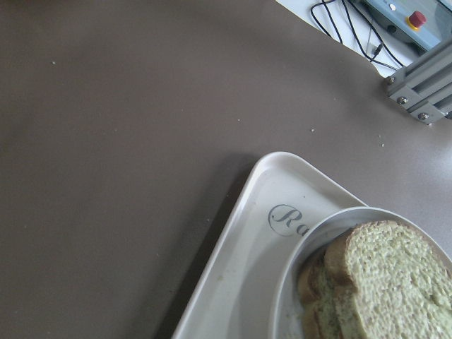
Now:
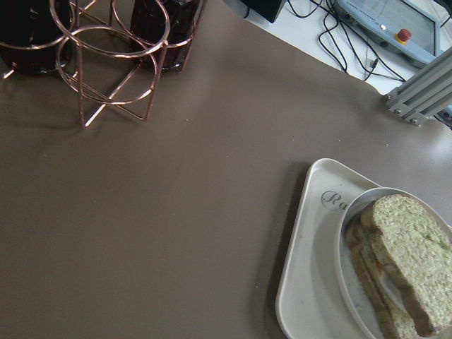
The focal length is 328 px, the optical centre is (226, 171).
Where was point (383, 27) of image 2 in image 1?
[393, 7]
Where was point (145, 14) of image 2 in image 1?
out of view
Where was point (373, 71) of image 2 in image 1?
[375, 58]
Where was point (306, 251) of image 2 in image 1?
[225, 305]
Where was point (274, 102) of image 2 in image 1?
[218, 61]
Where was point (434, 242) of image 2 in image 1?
[442, 308]
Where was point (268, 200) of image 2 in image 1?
[174, 211]
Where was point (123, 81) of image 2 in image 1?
out of view
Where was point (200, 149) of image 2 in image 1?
[65, 112]
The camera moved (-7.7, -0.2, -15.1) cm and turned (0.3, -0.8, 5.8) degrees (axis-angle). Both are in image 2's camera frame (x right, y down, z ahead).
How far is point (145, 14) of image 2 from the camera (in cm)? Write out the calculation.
Match in image 1: out of view, so can't triangulate
Estimated depth ~ 31.7 cm
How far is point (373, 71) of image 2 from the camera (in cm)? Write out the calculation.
Match in image 1: (375, 58)
Lens distortion: small
With the camera's turn undone = (375, 58) rotated by (-0.3, 0.8, -5.8) degrees = (368, 44)
Shift in y = 44 - 71 = -27 px
Pixels from centre = 44 - 171 = -127 px
Depth = (focal length * move down - pixels from centre * move ahead) / shift = (328 * (-0.2) - (-127) * (-15.1)) / (-27) = (-65.6 - 1917.7) / (-27) = -1983.3 / (-27) = 73.5 cm
